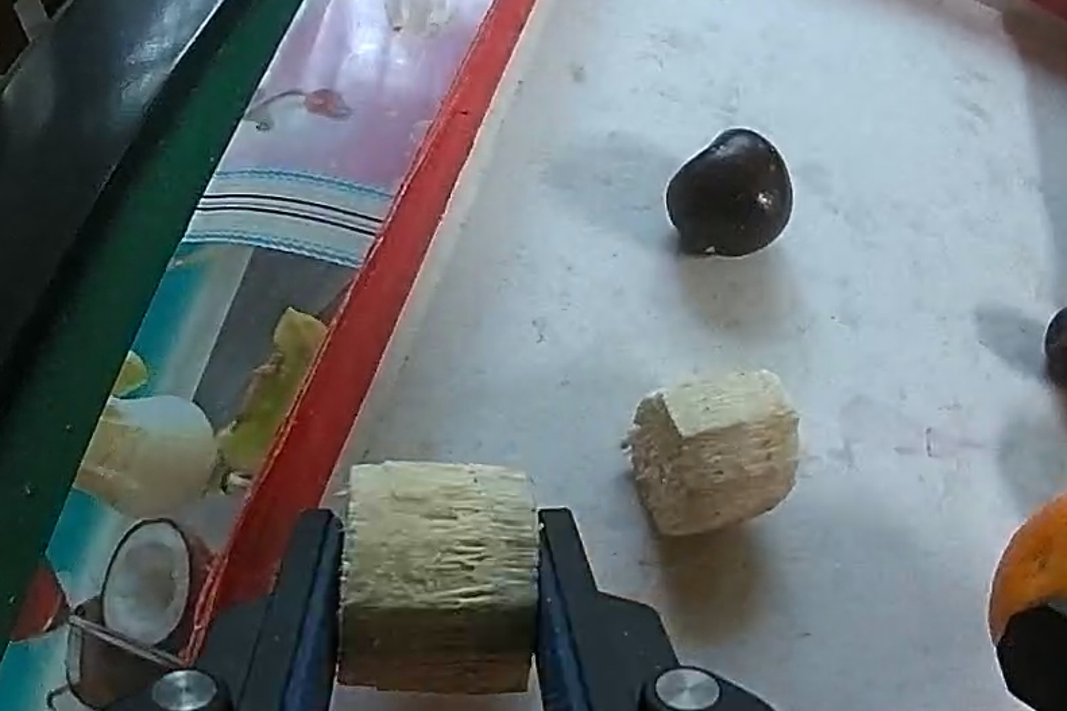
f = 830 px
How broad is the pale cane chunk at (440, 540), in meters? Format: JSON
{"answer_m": 0.025}

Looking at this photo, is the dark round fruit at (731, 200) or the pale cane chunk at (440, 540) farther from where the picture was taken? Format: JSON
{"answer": "dark round fruit"}

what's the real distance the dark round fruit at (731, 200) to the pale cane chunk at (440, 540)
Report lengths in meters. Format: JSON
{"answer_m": 0.103}

